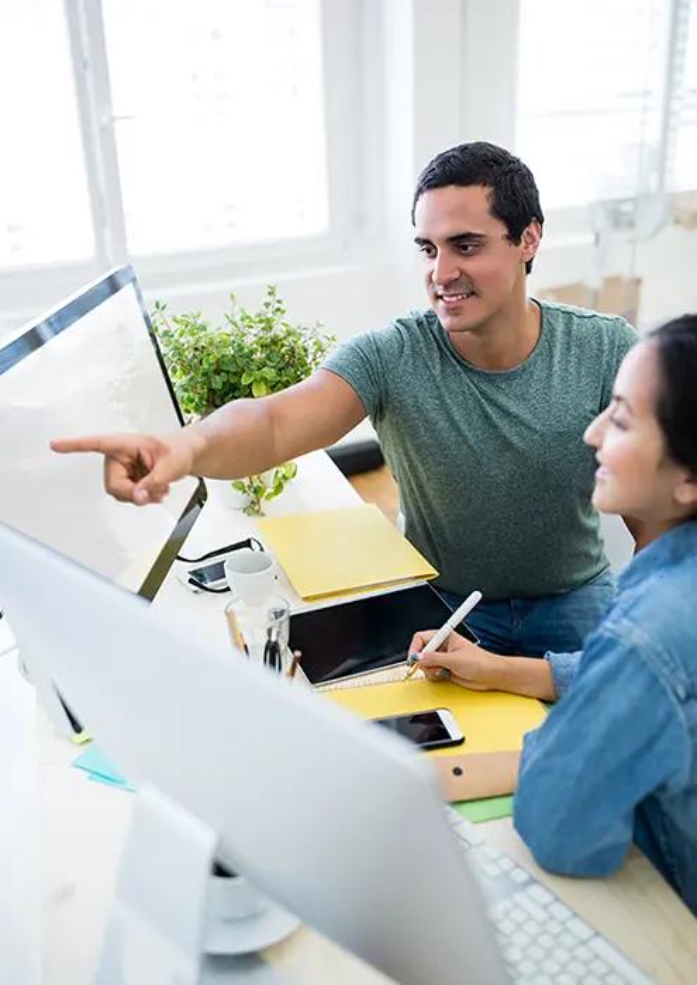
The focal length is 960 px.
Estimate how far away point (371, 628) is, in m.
1.29
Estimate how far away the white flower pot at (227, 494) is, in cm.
171.5
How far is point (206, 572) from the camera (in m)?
1.45
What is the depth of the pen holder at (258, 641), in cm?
119.1
